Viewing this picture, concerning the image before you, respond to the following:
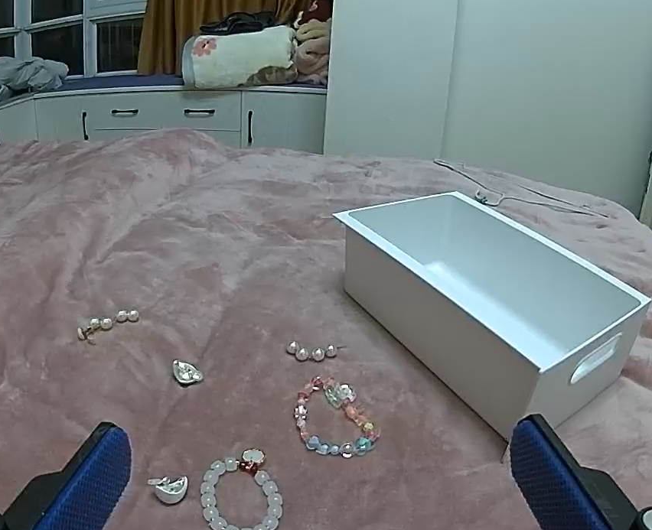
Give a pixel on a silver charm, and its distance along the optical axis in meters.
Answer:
[187, 372], 0.395 meters

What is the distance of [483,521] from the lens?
28.4 cm

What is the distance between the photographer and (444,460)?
0.334 meters

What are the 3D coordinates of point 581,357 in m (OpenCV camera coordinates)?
(0.197, 0.069, 0.318)

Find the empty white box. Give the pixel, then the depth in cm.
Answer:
(506,307), 52.3 cm

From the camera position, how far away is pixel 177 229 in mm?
603

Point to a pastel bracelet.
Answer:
(336, 419)

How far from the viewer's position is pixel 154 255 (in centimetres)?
54.0

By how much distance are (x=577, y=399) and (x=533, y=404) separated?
0.084 m

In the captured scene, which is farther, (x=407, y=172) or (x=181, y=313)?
(x=407, y=172)

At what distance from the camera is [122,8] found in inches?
85.36

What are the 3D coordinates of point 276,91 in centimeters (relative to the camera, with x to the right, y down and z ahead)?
(-19.0, -67.7, 174.1)

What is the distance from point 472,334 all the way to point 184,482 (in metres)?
0.244

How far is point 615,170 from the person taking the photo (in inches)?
58.16

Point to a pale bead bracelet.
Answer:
(242, 502)

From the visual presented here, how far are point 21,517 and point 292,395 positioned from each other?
332mm

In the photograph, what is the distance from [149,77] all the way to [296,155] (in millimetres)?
1551

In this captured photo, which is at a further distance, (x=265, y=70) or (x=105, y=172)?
(x=265, y=70)

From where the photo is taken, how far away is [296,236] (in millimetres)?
655

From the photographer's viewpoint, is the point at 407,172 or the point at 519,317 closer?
the point at 519,317

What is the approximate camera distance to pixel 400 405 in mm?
387
